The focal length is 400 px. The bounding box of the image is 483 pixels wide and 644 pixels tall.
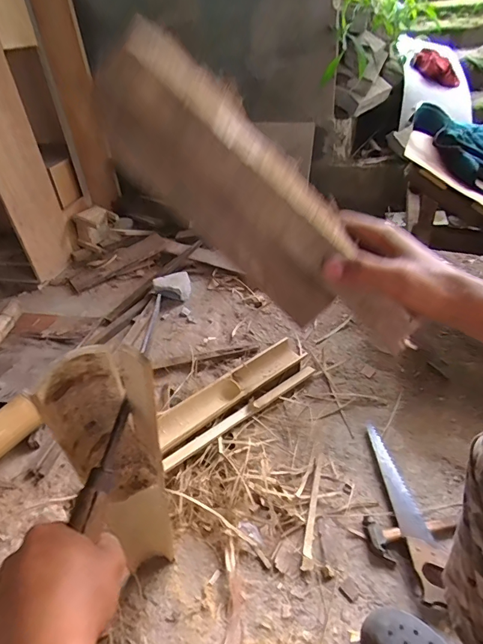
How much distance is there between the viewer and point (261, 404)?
107.8 cm

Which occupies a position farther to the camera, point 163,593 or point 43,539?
point 163,593

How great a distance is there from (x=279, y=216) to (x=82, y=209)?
160.5cm

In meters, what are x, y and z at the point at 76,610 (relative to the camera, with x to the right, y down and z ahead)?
(-0.101, 0.177, 0.244)

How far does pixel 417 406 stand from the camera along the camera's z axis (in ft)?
3.543

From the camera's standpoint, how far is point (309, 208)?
0.305 meters

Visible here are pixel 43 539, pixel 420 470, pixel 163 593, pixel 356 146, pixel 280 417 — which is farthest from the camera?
pixel 356 146

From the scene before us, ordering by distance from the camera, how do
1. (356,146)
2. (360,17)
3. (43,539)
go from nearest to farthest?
(43,539) < (360,17) < (356,146)

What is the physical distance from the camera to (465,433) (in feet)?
3.343

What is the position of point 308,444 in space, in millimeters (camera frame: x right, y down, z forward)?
(170, 311, 1008)

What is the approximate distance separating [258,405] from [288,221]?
2.695 ft

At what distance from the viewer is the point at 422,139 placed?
106.5 centimetres

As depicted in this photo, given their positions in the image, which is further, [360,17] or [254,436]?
[360,17]

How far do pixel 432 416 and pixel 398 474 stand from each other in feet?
0.732

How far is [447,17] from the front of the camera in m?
2.078

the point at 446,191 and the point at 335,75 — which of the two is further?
the point at 335,75

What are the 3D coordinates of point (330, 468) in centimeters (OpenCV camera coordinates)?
(21.2, 35.0, 95.1)

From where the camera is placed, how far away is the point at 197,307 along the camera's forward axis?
1.392 meters

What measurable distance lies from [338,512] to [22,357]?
3.339ft

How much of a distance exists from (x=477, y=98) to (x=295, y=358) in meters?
2.021

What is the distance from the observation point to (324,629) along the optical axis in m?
0.715

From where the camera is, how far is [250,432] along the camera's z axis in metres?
1.011

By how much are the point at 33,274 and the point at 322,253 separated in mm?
1603
